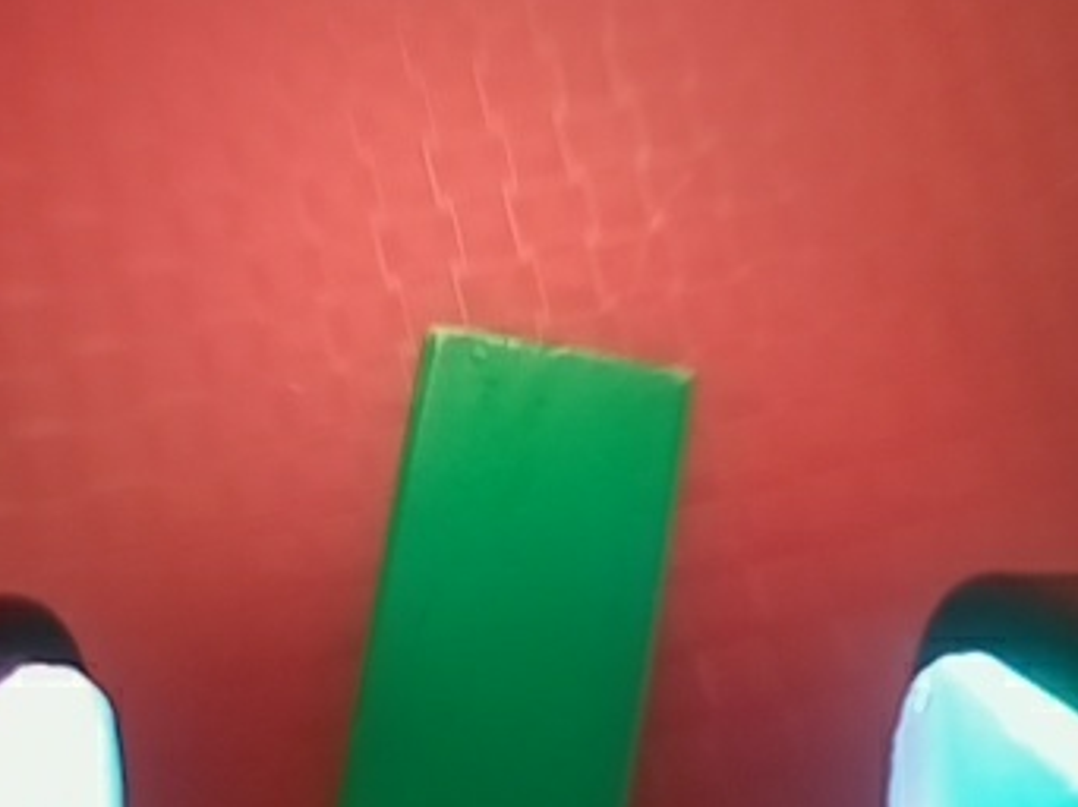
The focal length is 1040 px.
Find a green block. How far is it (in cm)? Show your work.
Position in the image: (515, 641)
Opposite edges: (371, 622), (651, 670)
Span in pixels = √((651 - 371)² + (670 - 622)²) = 284 px
Real span ≈ 3.1 cm
Distance from the camera = focal length × real span / span in pixels = 1040 × 3.1 / 284 = 11.4 cm
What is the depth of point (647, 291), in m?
0.132
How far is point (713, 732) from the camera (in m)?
0.124
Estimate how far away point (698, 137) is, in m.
0.134
